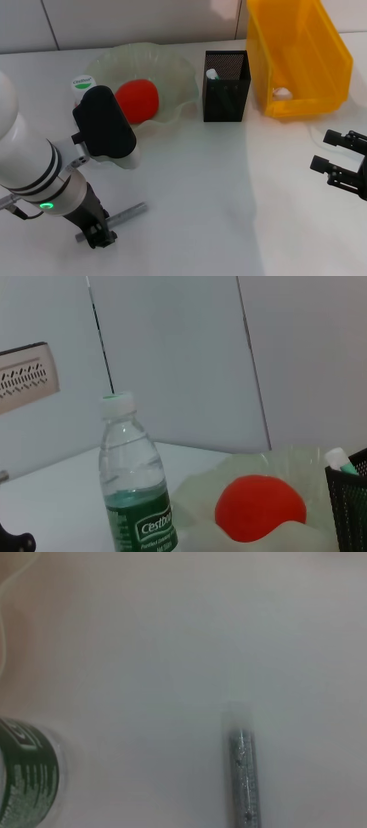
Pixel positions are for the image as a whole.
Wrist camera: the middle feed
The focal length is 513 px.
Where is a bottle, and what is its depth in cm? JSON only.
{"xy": [135, 486], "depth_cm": 46.0}
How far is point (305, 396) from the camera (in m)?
0.69
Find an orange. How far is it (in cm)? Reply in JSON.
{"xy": [261, 509], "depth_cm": 47.7}
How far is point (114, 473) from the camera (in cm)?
46.4
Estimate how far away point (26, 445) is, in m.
0.96
